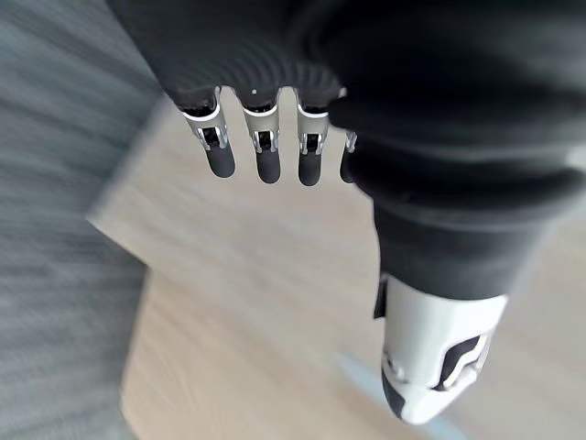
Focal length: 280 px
Query: Which is the more faraway one, the surface at (217, 123) or the surface at (147, 369)? Tell me briefly.
Result: That's the surface at (147, 369).
Query: Check which of the surface at (193, 384) and the surface at (452, 306) is farther from the camera. Tell me briefly.
Result: Farther: the surface at (193, 384)
Query: Please determine how far apart the surface at (217, 123) and the surface at (436, 243) are. Tell me briefly.
Result: The distance is about 12.1 cm.
Query: Looking at this photo, is the surface at (453, 336) or the surface at (436, 243) farther from where the picture was taken? Tell me briefly.
Result: That's the surface at (453, 336).
Query: Let me check the distance from the surface at (410, 246) to the surface at (453, 336). Tell me briefly.
Result: About 6.1 cm apart.
Query: How far away does the surface at (410, 246) sit from the point where this was shot? Tell me briefly.
Result: The surface at (410, 246) sits about 6.8 cm away.
